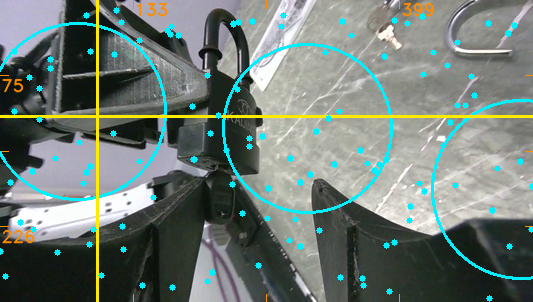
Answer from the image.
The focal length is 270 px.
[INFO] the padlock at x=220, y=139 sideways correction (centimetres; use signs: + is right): -2.0
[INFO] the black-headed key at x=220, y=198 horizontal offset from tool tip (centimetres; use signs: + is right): -2.1
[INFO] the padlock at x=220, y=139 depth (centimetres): 13.5
